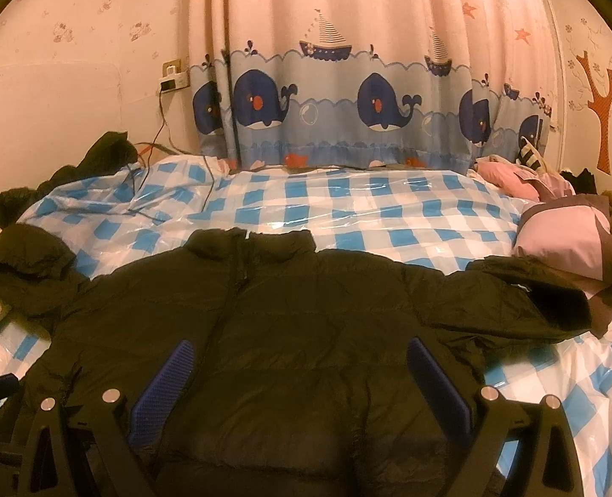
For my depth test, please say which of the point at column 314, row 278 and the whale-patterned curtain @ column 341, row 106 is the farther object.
whale-patterned curtain @ column 341, row 106

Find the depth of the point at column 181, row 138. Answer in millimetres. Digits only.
874

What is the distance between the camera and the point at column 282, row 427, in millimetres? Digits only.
166

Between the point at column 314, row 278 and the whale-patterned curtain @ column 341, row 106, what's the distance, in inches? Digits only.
26.6

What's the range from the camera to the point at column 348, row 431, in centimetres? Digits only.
16.7

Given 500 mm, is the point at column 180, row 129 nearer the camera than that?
No.

